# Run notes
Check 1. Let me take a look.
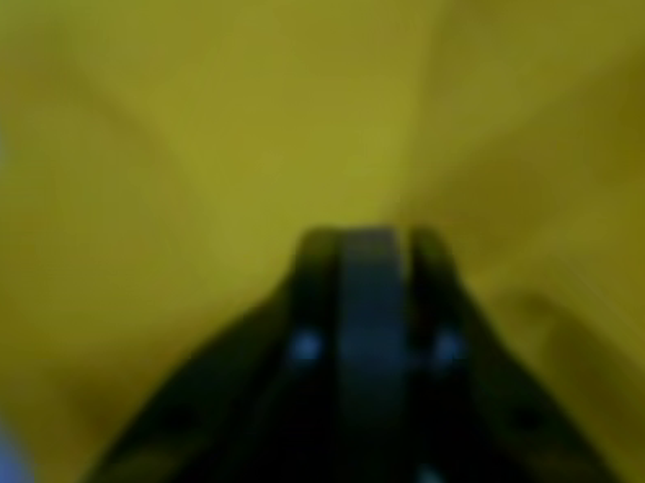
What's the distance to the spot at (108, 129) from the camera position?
~0.181 m

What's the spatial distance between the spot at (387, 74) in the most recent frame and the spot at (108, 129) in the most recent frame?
~0.059 m

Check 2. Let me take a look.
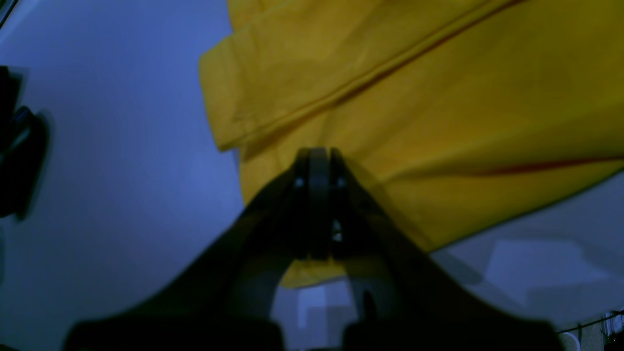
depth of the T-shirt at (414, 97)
~0.120 m

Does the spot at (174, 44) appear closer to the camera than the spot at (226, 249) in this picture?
no

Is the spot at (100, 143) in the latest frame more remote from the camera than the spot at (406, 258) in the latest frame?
yes

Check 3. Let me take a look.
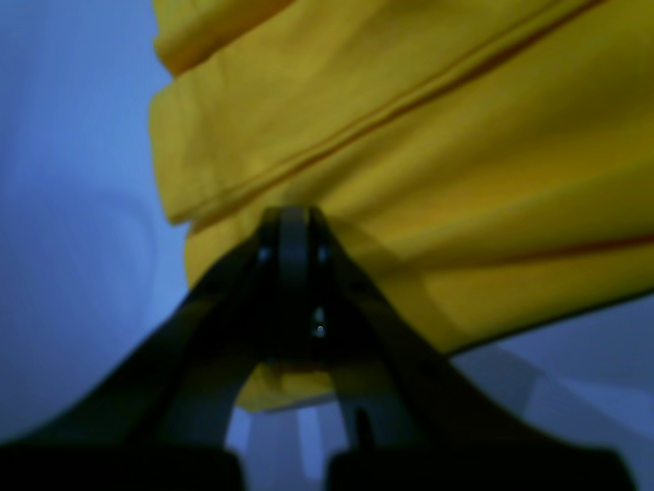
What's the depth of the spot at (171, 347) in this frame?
~0.063 m

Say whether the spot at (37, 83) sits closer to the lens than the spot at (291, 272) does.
no

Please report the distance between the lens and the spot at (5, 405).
~0.168 m

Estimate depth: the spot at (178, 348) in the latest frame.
~0.063 m

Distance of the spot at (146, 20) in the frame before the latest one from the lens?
~0.205 m

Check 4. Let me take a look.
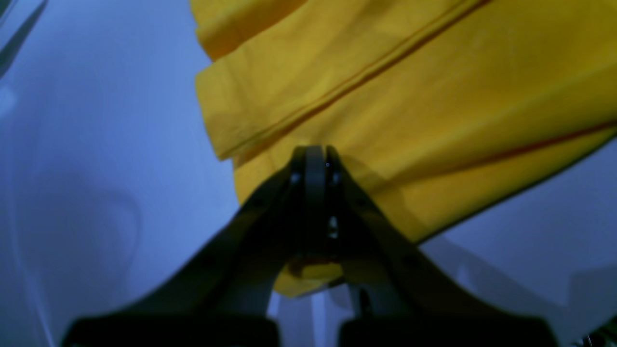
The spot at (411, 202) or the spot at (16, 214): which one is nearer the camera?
the spot at (411, 202)

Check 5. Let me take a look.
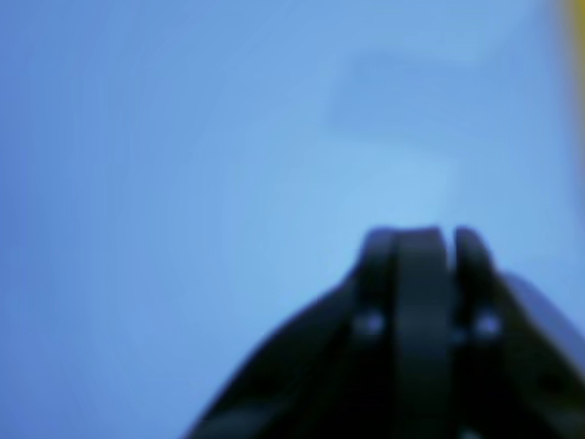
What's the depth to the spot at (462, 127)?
~0.129 m

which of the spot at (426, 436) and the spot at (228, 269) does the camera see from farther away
the spot at (228, 269)

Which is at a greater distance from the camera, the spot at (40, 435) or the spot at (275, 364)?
the spot at (40, 435)

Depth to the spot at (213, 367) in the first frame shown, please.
~0.094 m

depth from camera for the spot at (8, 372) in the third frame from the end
~0.170 m

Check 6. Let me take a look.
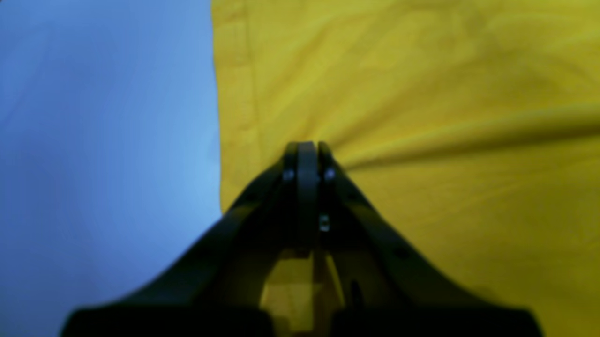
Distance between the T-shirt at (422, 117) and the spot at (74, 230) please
~0.192 m

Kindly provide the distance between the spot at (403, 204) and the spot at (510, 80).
~0.089 m

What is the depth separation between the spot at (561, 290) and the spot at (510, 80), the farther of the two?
~0.023 m

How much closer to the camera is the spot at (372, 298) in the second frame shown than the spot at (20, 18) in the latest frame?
0.097 m

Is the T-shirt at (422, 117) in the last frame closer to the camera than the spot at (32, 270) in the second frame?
yes

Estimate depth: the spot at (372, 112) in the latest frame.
~0.137 m

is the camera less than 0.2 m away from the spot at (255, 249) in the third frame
yes

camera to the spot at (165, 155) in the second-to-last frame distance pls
~0.158 m

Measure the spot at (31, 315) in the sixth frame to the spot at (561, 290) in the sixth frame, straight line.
~0.254 m

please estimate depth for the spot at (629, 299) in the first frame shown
~0.136 m

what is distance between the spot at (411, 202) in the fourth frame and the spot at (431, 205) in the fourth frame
~0.008 m

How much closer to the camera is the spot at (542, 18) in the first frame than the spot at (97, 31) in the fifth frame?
0.027 m

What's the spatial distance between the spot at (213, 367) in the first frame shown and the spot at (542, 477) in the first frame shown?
~0.037 m

